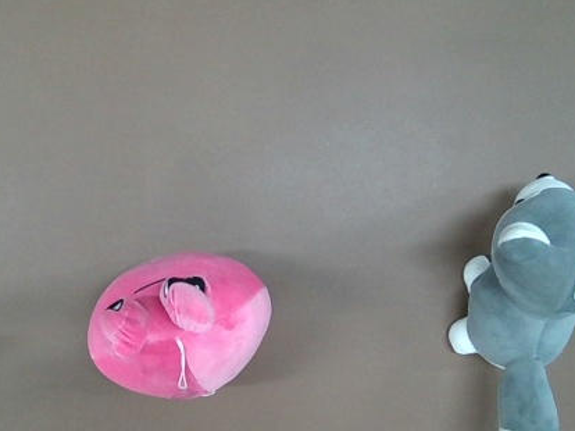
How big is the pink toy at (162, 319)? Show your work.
True size ≈ 16.4 cm
Edges: (97, 303), (259, 344)
Size in the image = √((259 − 97)² + (344 − 303)²) = 167 px
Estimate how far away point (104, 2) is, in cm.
61.5
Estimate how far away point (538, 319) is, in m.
0.512
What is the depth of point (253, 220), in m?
0.621
